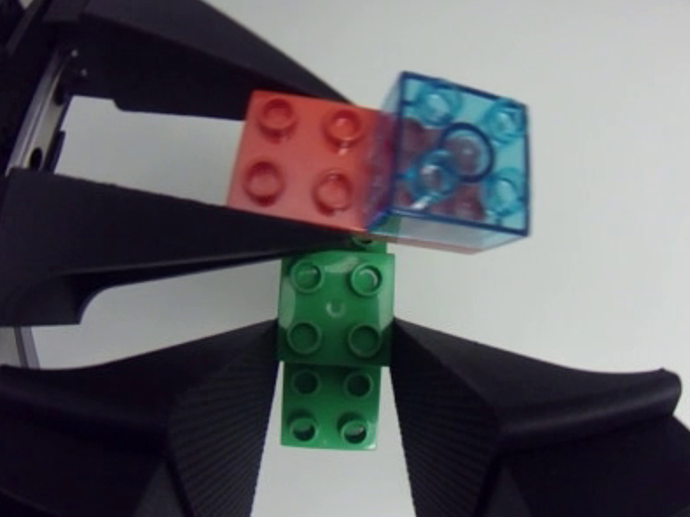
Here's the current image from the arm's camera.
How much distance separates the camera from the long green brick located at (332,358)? In camera coordinates, the long green brick located at (332,358) has a depth of 0.106 m.
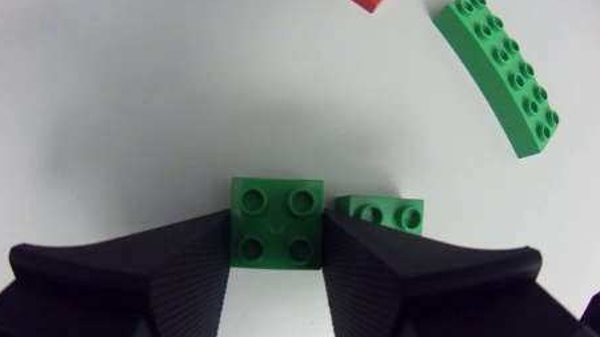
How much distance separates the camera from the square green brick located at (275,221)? In camera coordinates, the square green brick located at (275,221) has a depth of 0.101 m.
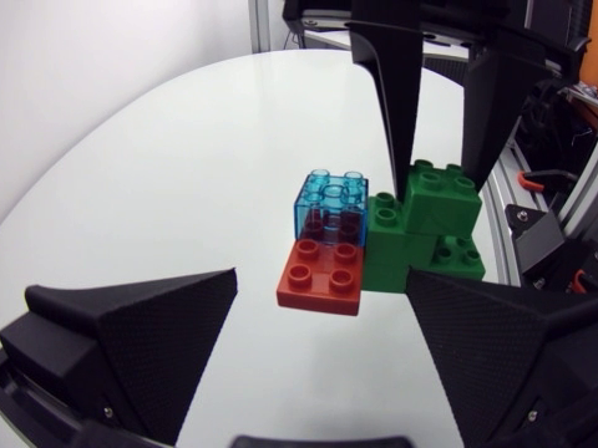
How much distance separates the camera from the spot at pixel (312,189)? In camera coordinates, the spot at pixel (312,189) has a depth of 0.125 m.
